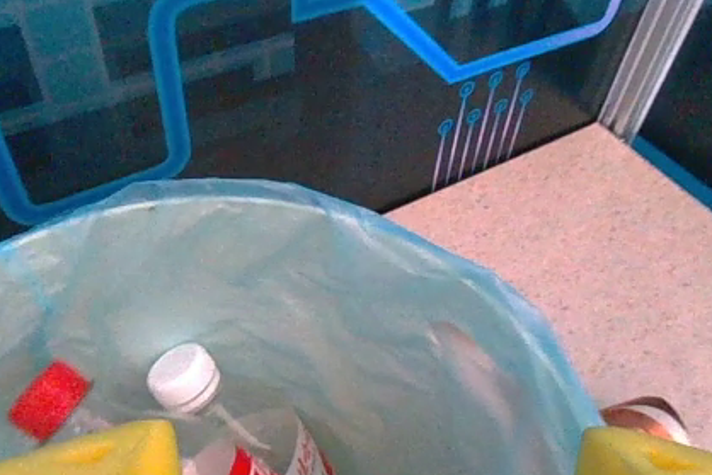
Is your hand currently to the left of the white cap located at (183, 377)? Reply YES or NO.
NO
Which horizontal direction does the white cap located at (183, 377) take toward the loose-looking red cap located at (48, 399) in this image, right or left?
left
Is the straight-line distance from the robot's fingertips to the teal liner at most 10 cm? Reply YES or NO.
NO
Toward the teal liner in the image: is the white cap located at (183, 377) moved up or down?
up
